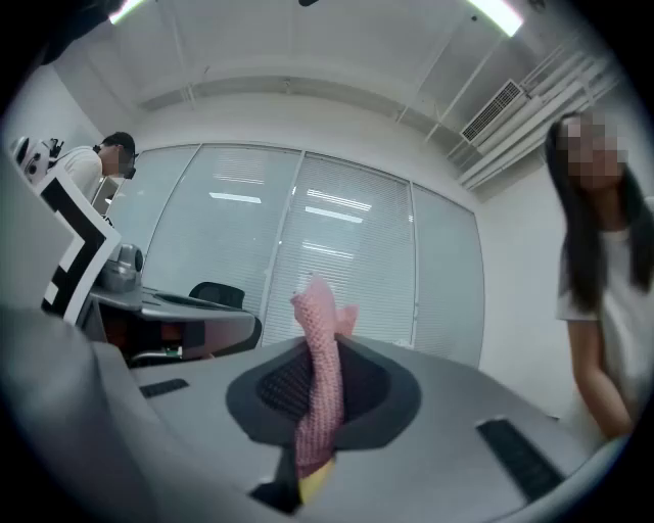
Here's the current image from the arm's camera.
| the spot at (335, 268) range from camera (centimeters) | 101.7 |
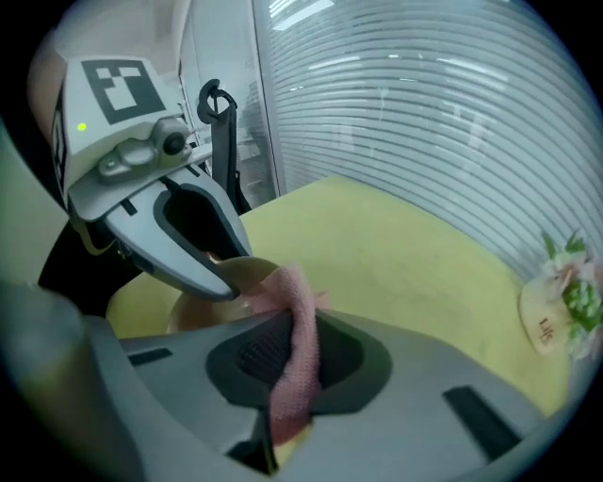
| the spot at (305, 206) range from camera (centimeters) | 27.7 |
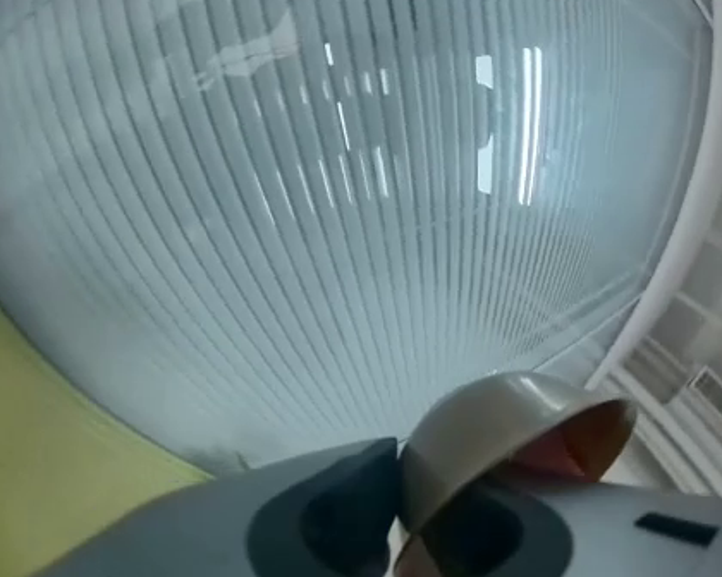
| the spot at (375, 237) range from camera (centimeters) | 30.4 |
